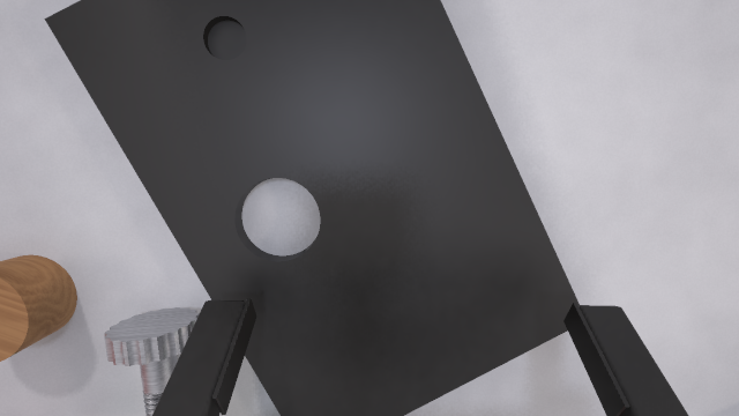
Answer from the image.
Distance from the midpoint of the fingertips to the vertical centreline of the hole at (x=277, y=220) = 52mm
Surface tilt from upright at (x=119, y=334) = 0°
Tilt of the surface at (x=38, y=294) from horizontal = 90°
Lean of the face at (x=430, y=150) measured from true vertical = 90°
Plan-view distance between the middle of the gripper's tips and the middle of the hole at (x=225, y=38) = 108mm
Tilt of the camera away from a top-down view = 7°
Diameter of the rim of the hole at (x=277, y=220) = 31mm
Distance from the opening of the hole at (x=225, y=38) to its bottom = 4mm
